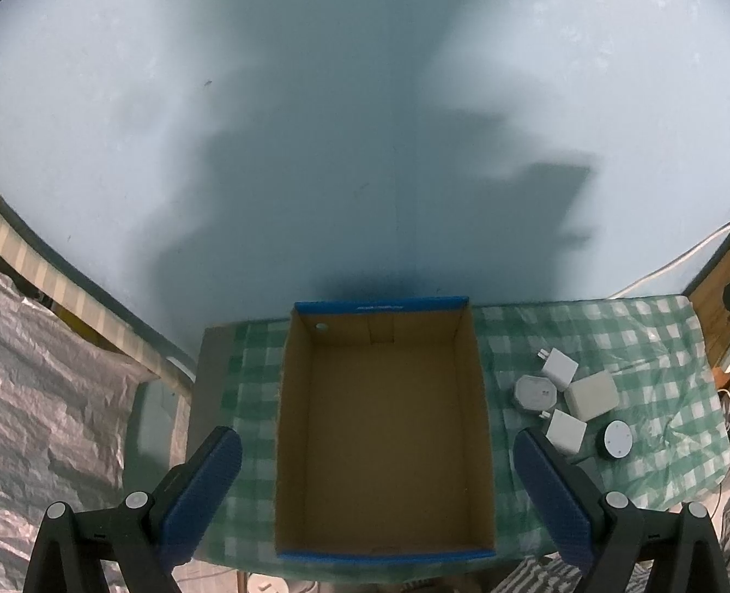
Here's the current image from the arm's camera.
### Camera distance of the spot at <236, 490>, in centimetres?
roughly 39.9 centimetres

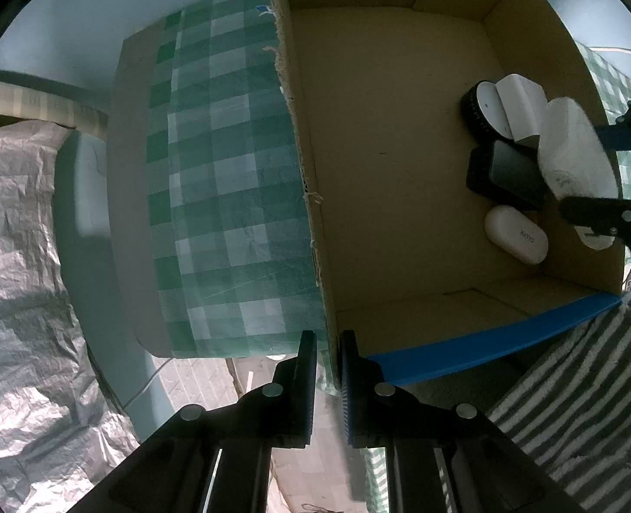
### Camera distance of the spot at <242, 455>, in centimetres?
roughly 5.2 centimetres

